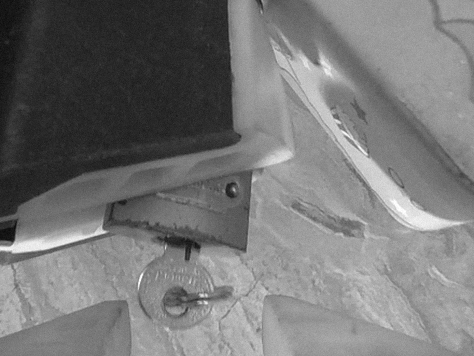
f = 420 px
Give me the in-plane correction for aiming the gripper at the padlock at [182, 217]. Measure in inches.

Left by 0.1 inches; up by 1.0 inches

